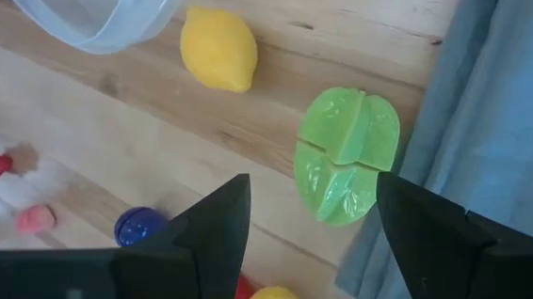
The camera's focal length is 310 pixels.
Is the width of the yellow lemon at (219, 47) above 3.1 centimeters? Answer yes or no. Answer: Yes.
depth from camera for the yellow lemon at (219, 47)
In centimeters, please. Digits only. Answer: 16.6
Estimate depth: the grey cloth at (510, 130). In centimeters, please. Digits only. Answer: 13.2
